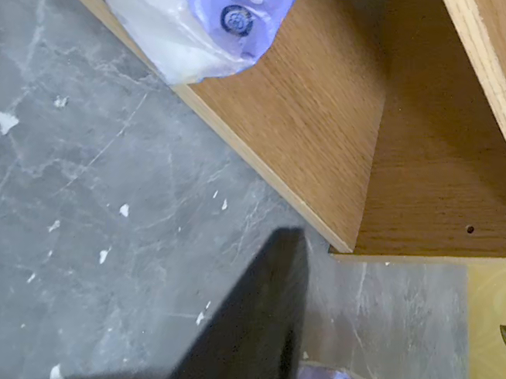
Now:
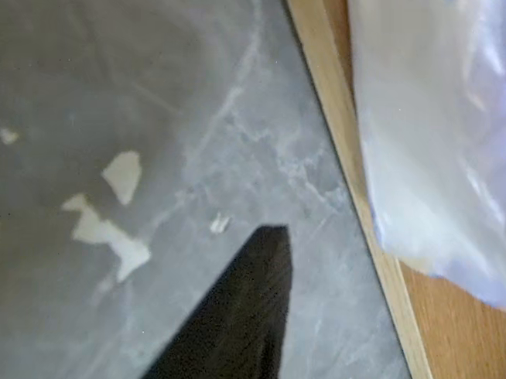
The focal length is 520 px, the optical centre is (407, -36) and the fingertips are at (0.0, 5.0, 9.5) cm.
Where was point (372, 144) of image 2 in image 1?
[125, 23]
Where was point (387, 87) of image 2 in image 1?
out of view
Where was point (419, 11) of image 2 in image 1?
out of view
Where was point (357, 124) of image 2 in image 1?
[120, 21]
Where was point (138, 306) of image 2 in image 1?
[21, 147]
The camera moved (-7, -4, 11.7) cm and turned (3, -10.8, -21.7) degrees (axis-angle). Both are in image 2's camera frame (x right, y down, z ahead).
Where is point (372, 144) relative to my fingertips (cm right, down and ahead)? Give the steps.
In image 1: (125, 23)
Lens distortion: small
Corrected for the turn = (125, 23) rotated by (-3, 10.8, 21.7) degrees = (233, -39)
Disparity in y = -39 − 144 = -183 px
Pixels from centre = -39 − (-36) = -3 px
Depth = (focal length × move down − pixels from centre × move ahead) ÷ disparity = (520 × (-4) − (-3) × 11.7) ÷ (-183) = (-2080 − (-35.1)) ÷ (-183) = -2044.9 ÷ (-183) = 11.2 cm
Right of the camera ≈ -0.7 cm
Down from the camera ≈ 3.6 cm
Offset = (right, down, depth) − fingertips = (-0.7, 3.6, 11.2) − (0.0, 5.0, 9.5) = (-0.7, -1.4, 1.7) cm
Would closing now pinch that exact spot? no
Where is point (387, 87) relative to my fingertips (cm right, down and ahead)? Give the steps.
In image 1: out of view, so can't triangulate
Depth ≈ 10.4 cm
Right of the camera ≈ -0.4 cm
Down from the camera ≈ 2.3 cm
Offset = (right, down, depth) − fingertips = (-0.4, 2.3, 10.4) − (0.0, 5.0, 9.5) = (-0.4, -2.7, 0.9) cm
Would closing now pinch that exact spot? no
